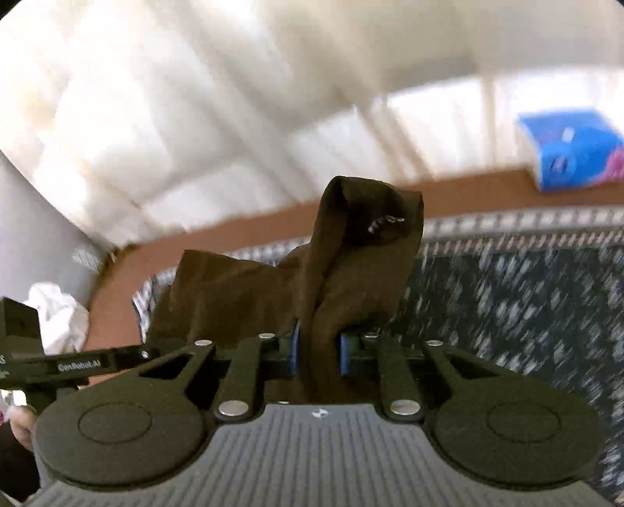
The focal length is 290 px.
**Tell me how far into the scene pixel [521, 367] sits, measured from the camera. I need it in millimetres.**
Close to 175 millimetres.

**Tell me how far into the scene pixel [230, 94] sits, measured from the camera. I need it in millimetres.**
Close to 339 millimetres.

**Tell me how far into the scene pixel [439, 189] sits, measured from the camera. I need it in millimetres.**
Close to 341 millimetres.

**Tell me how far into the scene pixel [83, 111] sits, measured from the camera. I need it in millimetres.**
Close to 377 millimetres.

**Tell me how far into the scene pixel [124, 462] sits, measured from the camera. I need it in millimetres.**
Close to 35 millimetres.

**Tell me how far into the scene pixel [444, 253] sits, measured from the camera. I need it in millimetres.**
Close to 276 millimetres.

